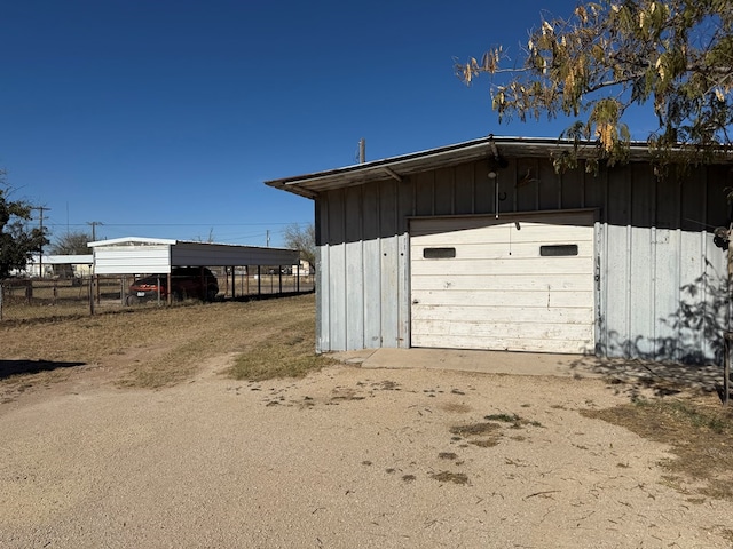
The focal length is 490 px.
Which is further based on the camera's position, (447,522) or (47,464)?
(47,464)

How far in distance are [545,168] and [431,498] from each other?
5527mm

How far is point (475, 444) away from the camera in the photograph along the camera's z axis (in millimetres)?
4074

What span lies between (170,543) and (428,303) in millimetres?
5733

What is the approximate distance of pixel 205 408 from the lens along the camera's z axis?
528 centimetres

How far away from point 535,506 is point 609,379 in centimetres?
356

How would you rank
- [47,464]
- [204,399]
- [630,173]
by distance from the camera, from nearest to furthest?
[47,464]
[204,399]
[630,173]

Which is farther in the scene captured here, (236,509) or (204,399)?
(204,399)

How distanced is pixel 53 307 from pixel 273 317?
9.14m

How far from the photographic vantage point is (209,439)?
14.1 ft

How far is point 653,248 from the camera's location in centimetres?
681

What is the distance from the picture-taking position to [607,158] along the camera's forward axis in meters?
6.15

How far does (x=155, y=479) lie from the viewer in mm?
3500

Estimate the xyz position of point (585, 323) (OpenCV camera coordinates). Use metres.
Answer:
(3.22, 0.71, 7.18)

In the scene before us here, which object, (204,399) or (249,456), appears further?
(204,399)

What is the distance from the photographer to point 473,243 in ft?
25.3

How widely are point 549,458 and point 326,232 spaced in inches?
213

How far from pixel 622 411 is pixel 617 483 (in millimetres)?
1777

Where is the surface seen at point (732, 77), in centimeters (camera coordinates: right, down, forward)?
(315, -170, 421)

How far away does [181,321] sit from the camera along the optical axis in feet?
47.1

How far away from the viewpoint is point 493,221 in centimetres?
757

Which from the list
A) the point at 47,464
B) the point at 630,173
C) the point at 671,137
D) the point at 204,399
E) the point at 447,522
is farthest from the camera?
the point at 630,173

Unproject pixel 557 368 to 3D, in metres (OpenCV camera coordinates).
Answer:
(2.55, 1.26, 6.53)
